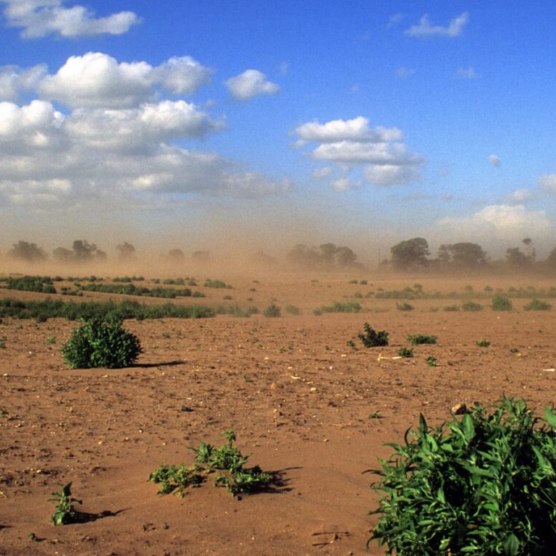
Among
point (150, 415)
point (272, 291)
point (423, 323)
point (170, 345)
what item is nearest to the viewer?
point (150, 415)

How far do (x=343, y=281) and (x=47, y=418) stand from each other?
2687 inches

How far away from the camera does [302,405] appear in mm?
10412

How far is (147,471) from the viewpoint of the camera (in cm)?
722

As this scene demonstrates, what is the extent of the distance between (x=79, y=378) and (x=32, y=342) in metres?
7.59

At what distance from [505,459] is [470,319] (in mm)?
26021

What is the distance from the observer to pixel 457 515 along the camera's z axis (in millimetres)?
4144

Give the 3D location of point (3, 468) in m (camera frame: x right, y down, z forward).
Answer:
(-2.76, 1.92, 7.37)

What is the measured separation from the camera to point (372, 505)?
19.8ft

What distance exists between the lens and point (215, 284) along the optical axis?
63810 mm

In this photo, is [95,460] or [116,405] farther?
[116,405]

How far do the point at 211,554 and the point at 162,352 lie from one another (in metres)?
12.4

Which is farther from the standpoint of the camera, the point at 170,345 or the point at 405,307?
the point at 405,307

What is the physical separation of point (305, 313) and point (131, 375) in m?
26.6

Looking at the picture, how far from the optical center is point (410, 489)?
4379mm

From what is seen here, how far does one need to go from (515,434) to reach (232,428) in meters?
5.00

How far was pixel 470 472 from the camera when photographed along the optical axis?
167 inches

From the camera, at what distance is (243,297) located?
5299 cm

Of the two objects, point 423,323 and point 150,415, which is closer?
point 150,415

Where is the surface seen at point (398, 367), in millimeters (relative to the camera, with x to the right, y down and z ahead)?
(2334, 1730, 14245)

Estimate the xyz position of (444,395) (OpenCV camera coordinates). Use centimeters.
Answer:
(252, 178, 1115)

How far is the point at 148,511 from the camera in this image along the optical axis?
6034mm

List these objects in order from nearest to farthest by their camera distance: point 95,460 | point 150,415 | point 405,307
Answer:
1. point 95,460
2. point 150,415
3. point 405,307
